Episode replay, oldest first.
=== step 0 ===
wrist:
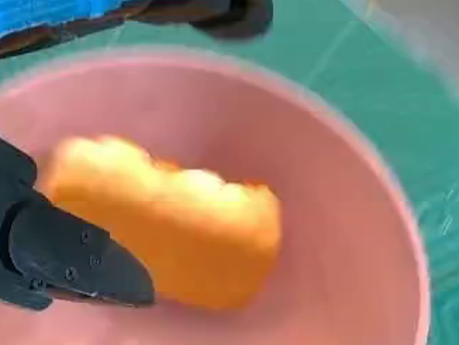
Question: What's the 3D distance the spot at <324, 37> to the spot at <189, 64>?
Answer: approximately 23 centimetres

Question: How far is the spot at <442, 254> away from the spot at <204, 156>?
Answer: approximately 16 centimetres

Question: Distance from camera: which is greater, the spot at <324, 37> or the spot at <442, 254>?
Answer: the spot at <324, 37>

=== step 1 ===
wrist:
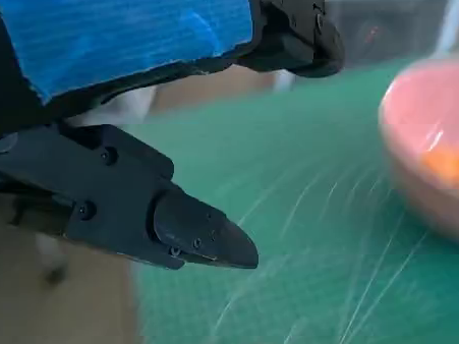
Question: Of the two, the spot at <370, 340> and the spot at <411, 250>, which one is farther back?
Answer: the spot at <411, 250>

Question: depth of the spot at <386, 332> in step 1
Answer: approximately 28 centimetres

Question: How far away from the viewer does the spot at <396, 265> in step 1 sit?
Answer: approximately 32 centimetres

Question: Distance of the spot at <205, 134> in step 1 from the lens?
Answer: approximately 47 centimetres

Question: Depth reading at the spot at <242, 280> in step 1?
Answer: approximately 33 centimetres

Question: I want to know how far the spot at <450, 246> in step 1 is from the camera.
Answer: approximately 33 centimetres

